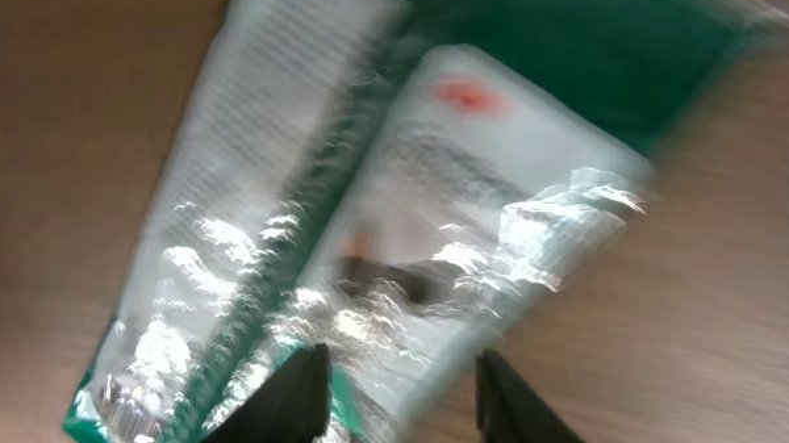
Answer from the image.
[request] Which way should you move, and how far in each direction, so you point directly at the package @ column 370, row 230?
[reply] Approximately 0.009 metres to the left and 0.002 metres up.
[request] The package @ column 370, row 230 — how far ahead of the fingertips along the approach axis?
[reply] About 0.066 metres, forward only.
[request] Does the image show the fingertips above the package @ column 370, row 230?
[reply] No.
